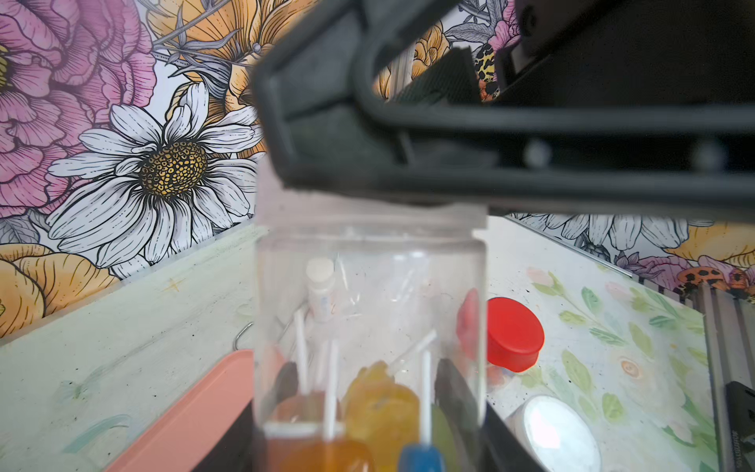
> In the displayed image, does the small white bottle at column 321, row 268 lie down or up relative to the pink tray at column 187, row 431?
up
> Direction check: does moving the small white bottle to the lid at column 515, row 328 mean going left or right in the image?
right
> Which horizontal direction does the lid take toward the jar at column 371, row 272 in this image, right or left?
left
